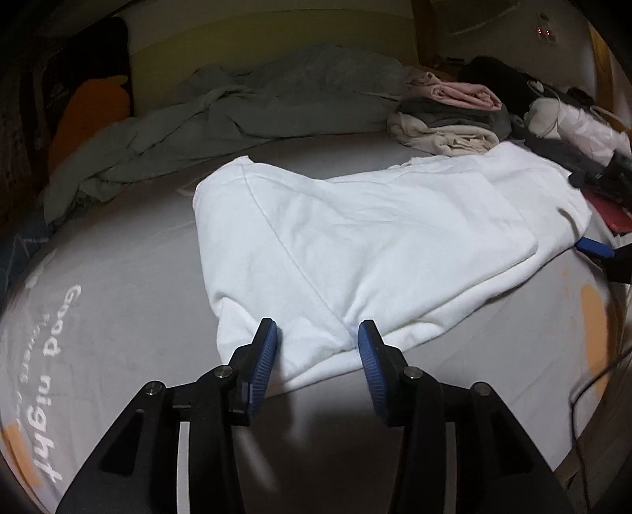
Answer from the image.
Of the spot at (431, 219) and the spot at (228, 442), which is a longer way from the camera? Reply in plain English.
The spot at (431, 219) is more distant.
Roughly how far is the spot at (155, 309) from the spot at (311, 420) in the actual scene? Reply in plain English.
The distance is about 13.3 centimeters.
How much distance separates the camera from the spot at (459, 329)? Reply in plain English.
Looks like 11.3 centimeters.
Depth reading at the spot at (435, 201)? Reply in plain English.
That's 17.1 centimeters.
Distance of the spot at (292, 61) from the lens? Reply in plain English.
It's about 65.5 centimeters away.
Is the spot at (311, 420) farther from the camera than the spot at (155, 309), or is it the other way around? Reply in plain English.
The spot at (155, 309), I'd say.
